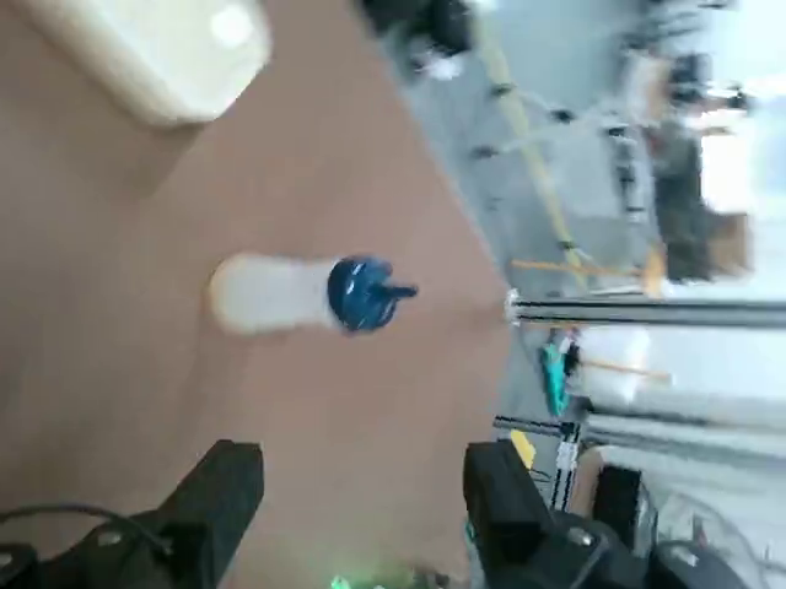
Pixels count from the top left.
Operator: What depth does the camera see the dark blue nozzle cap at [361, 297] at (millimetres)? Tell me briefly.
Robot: The distance between the lens and the dark blue nozzle cap at [361, 297] is 348 millimetres.
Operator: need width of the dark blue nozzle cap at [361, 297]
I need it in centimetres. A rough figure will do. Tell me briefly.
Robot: The physical width of the dark blue nozzle cap at [361, 297] comes out to 6 centimetres.
